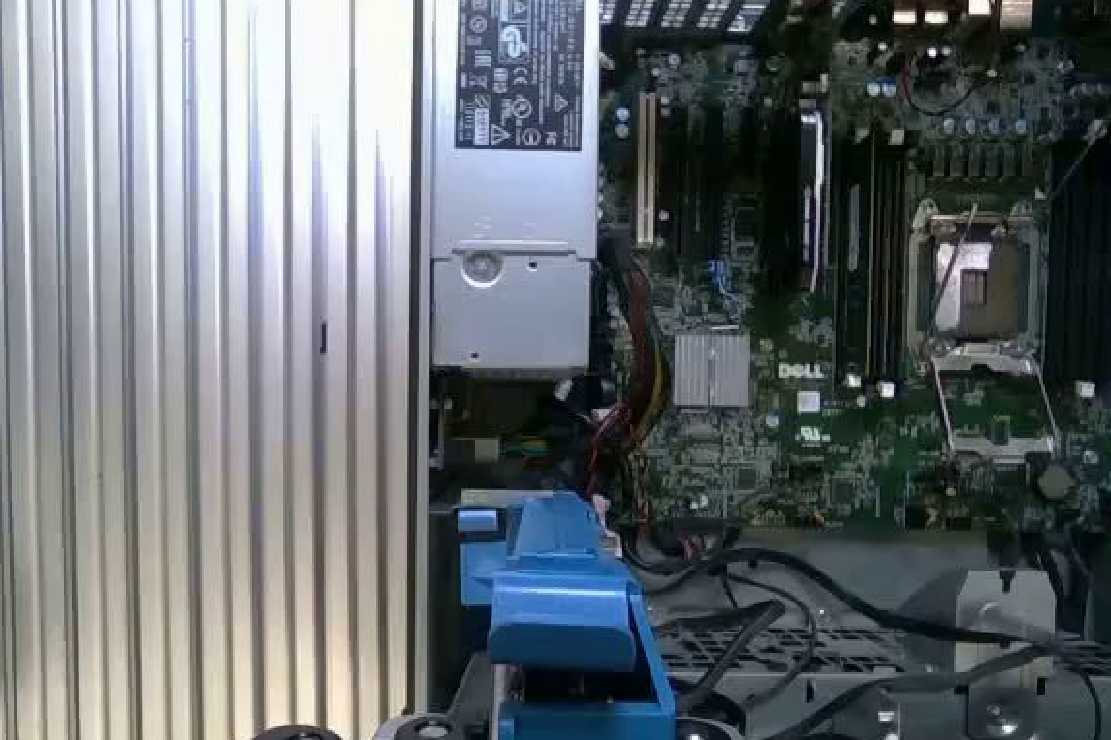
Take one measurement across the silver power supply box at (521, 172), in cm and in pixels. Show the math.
Actual span ≈ 6.5 cm
Edge pixels: (433, 171), (596, 173)
Span in the image = sqrt((596 - 433)^2 + (173 - 171)^2) = 163 px
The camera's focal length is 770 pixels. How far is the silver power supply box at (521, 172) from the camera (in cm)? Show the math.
Distance = focal length * actual span / span in the image = 770 * 6.5 / 163 = 30.7 cm
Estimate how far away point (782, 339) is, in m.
0.450
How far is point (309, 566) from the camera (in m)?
0.485
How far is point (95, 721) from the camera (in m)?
0.483
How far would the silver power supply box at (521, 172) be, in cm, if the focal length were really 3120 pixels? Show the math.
Distance = focal length * actual span / span in the image = 3120 * 6.5 / 163 = 124.4 cm
